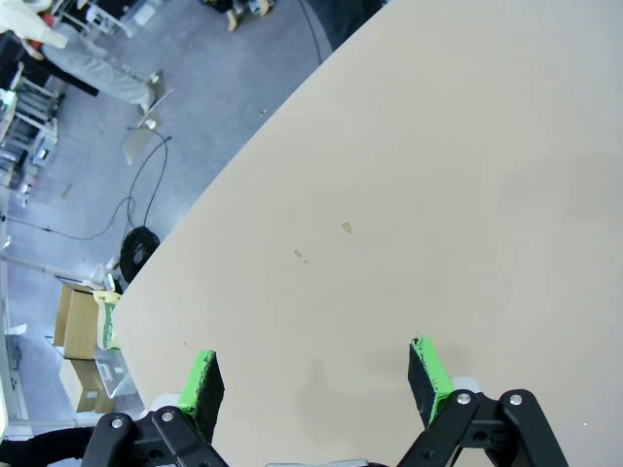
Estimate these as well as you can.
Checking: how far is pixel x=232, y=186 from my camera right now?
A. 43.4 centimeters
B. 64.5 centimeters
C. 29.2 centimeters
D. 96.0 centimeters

A.

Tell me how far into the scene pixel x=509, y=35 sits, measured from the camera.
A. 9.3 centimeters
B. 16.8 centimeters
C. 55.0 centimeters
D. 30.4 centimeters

D.

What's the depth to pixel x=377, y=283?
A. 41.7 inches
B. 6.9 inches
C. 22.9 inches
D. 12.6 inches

D.

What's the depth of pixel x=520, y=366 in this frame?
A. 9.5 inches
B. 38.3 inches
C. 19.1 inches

A.

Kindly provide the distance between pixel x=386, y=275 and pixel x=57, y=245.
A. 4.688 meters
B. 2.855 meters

B.

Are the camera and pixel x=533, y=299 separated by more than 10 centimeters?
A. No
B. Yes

B.

